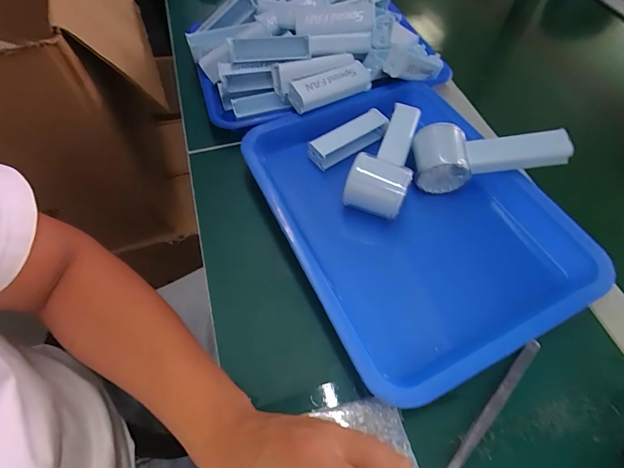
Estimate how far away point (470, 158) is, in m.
0.346
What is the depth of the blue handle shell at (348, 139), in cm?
41.9
